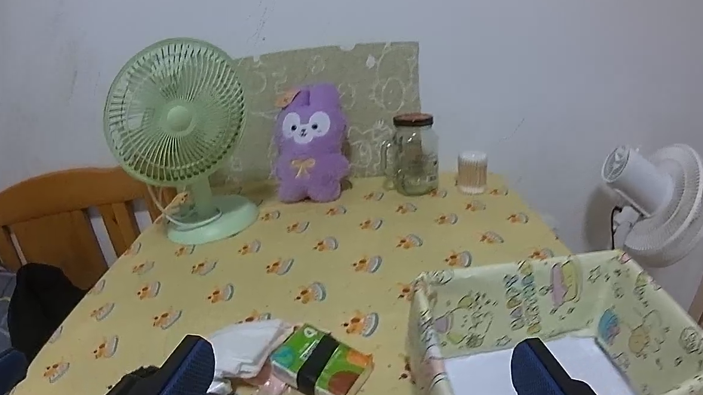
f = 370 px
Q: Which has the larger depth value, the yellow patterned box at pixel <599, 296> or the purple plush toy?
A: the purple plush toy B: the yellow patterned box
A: A
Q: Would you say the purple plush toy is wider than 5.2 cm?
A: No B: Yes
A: B
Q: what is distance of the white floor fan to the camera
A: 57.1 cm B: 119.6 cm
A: A
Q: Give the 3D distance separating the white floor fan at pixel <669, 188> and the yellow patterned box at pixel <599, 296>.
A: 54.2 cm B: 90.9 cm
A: A
